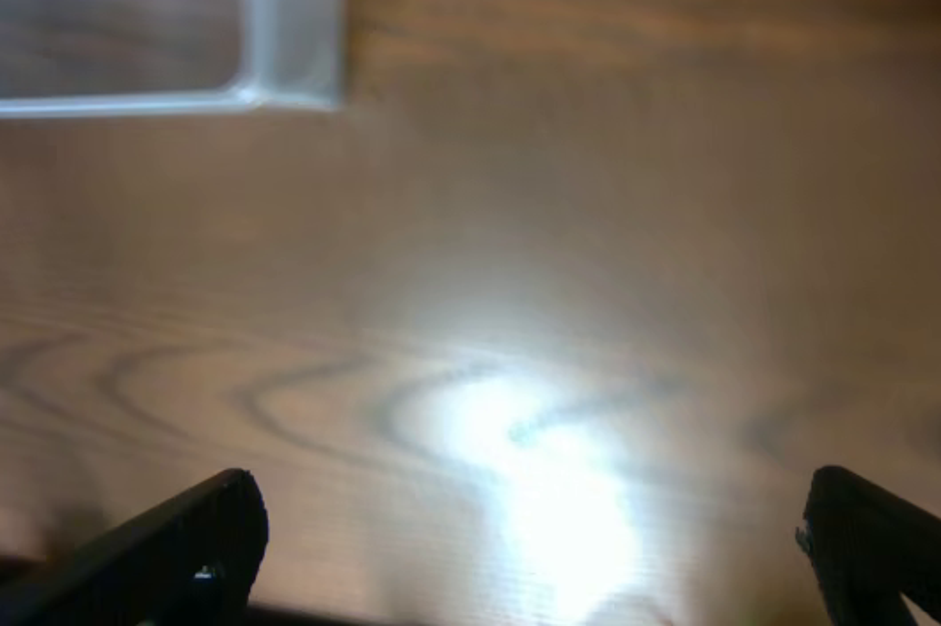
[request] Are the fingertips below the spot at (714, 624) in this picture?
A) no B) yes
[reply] A
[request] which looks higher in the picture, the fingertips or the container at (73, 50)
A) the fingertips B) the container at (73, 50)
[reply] B
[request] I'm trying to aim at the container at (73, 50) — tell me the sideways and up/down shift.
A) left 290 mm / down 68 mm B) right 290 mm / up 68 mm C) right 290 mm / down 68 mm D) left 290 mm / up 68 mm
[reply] D
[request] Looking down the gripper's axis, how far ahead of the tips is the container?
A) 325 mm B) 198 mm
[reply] A
